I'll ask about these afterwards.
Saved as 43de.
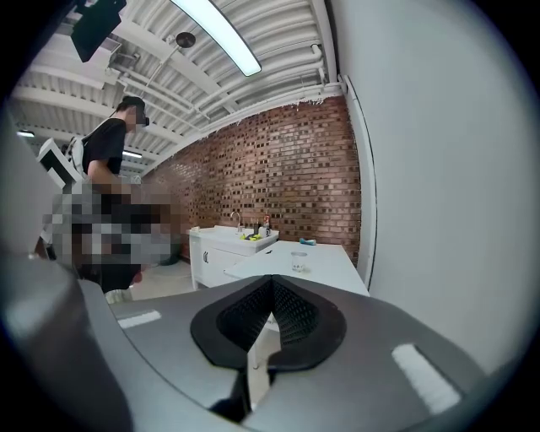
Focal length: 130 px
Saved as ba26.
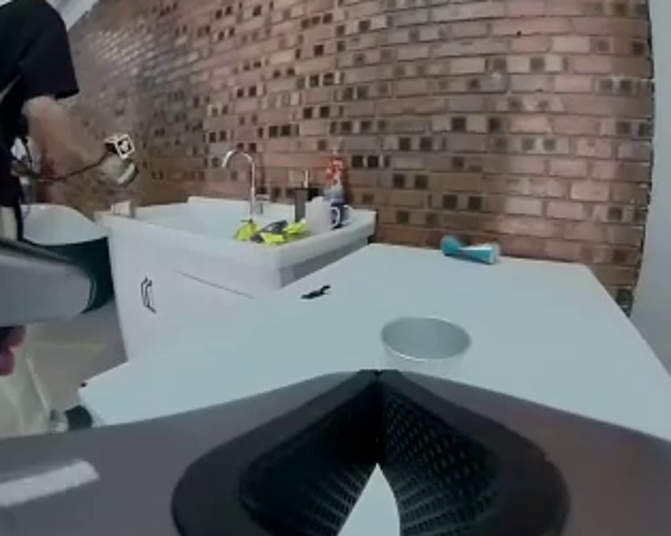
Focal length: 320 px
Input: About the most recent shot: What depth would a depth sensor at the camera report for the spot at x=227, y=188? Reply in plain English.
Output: From where the picture was taken, the spot at x=227, y=188 is about 1.43 meters away.
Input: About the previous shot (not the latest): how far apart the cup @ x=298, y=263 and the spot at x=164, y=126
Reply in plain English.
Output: From the cup @ x=298, y=263 to the spot at x=164, y=126 it is 3.76 meters.
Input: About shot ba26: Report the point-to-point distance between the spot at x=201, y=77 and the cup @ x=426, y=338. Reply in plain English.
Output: The actual distance between the spot at x=201, y=77 and the cup @ x=426, y=338 is close to 1.64 meters.
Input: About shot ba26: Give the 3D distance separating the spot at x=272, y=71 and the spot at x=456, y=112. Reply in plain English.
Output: The estimated distance from the spot at x=456, y=112 to the spot at x=272, y=71 is 0.77 meters.
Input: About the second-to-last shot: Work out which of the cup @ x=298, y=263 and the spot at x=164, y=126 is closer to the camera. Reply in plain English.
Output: Out of the cup @ x=298, y=263 and the spot at x=164, y=126, closest to the camera is the cup @ x=298, y=263.
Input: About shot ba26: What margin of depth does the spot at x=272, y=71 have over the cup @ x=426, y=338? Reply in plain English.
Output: The spot at x=272, y=71 is more remote from the camera than the cup @ x=426, y=338 by 0.87 meters.
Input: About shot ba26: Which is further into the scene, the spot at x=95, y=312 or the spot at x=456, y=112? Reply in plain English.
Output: Looking at the spot at x=95, y=312 and the spot at x=456, y=112, the one further back is the spot at x=95, y=312.
